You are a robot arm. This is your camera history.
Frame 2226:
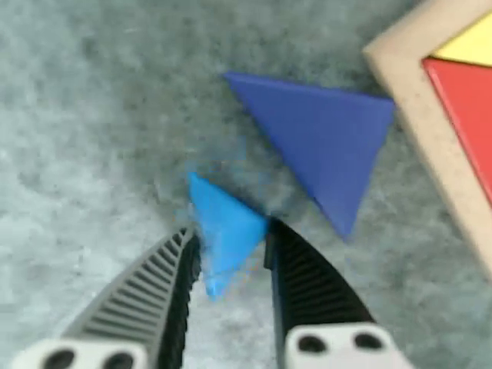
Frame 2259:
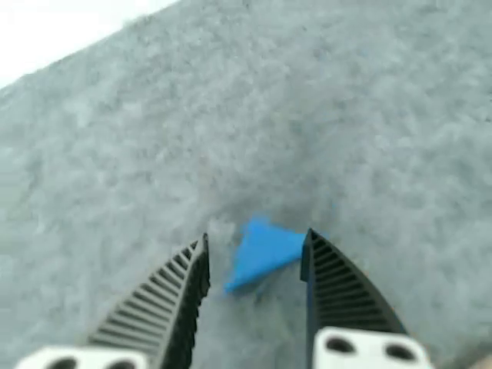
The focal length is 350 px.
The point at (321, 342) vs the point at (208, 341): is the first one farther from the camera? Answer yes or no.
No

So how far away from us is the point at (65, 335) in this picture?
17.4 centimeters

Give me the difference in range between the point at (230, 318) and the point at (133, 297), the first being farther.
6.9 centimeters

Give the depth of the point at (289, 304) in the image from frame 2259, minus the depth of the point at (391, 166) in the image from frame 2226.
4.6 centimeters

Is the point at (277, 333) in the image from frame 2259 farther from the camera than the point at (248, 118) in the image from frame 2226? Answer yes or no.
Yes

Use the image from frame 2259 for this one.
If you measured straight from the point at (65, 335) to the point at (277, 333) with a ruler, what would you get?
10.5 centimeters

